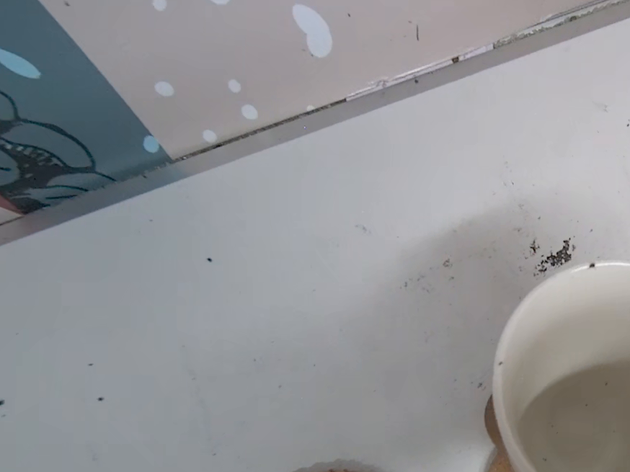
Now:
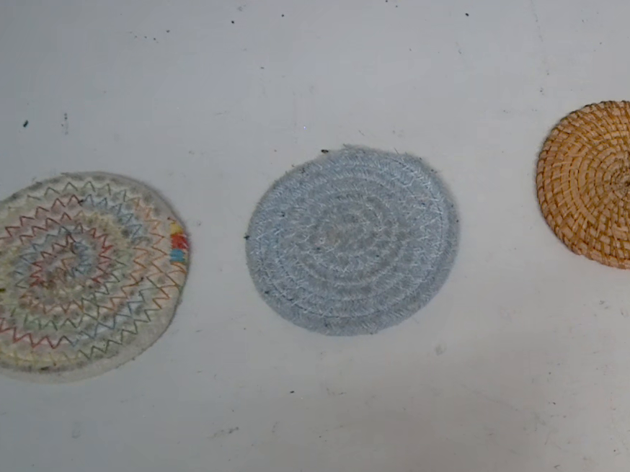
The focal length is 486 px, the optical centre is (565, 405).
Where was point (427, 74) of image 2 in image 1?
out of view
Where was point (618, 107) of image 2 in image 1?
out of view
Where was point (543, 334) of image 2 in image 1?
out of view
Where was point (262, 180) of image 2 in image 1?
out of view
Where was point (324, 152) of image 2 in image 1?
out of view
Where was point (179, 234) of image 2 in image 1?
out of view
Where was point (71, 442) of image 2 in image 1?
out of view
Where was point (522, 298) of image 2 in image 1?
out of view
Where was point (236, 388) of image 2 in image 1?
out of view
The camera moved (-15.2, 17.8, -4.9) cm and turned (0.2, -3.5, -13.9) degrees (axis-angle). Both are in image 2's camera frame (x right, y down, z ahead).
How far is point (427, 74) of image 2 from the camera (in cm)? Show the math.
Same point in image 1: out of view, so can't triangulate
Estimated depth: about 29.7 cm
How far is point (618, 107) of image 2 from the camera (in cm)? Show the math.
Same point in image 1: out of view, so can't triangulate
Estimated depth: about 29.7 cm
